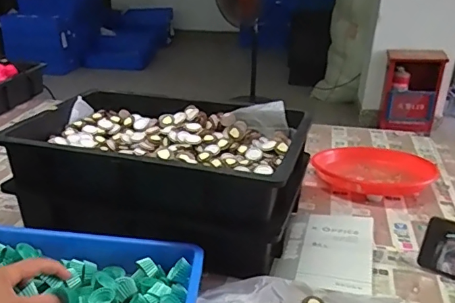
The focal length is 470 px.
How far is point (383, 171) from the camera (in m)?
0.926
